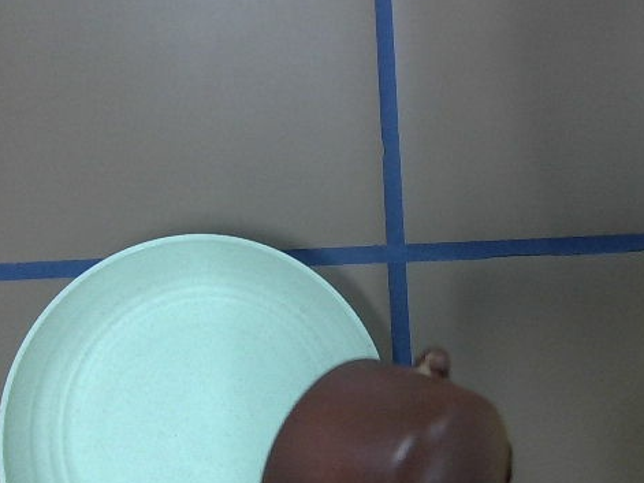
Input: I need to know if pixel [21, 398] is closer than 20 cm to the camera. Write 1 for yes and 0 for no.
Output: 0
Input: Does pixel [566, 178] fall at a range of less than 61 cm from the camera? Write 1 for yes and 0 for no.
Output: 1
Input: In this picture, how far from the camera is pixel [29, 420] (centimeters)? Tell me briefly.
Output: Looks like 33.2 cm.
